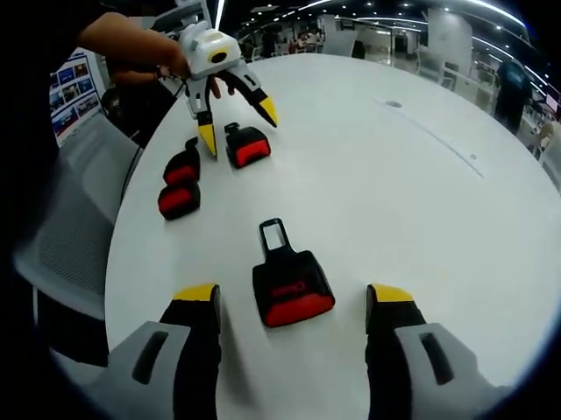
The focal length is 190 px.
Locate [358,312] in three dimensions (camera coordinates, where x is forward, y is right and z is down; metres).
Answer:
(0.112, 0.053, 0.076)

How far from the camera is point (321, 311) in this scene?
101mm

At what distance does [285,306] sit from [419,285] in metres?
0.110

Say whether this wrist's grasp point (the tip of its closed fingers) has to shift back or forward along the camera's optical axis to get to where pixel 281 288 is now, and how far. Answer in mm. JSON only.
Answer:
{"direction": "back", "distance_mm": 21}

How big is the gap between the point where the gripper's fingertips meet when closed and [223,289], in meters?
0.057

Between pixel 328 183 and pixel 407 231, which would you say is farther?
pixel 328 183

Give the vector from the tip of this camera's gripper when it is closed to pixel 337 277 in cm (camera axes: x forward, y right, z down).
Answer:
(0.8, 3.6, -0.8)

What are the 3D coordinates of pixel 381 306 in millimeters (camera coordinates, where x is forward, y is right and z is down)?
(75, 48, 50)

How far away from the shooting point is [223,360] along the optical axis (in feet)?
0.322

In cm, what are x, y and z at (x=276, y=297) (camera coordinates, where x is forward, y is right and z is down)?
(10.2, -0.5, 5.3)

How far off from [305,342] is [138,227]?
9.89 inches

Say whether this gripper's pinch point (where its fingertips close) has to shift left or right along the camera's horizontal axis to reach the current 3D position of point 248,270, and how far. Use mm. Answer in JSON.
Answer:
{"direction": "left", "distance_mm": 35}

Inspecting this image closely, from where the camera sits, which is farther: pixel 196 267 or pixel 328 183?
pixel 328 183

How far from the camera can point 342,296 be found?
4.85 inches

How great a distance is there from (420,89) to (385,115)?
0.424 meters

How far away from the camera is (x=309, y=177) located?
0.209 metres

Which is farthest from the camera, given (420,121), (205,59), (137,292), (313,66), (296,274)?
(313,66)

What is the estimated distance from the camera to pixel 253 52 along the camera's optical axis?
3.408 metres

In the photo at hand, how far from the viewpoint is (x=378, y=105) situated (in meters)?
0.338

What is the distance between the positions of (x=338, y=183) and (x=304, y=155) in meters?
0.067

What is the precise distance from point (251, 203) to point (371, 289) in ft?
0.471

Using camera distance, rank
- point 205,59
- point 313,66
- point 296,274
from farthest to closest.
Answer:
point 313,66 → point 205,59 → point 296,274

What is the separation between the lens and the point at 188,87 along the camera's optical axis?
20.6 centimetres

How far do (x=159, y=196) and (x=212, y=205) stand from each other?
6.8cm

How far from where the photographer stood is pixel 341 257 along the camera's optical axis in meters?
0.143

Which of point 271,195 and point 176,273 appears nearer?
point 176,273

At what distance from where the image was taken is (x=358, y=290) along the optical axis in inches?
4.86
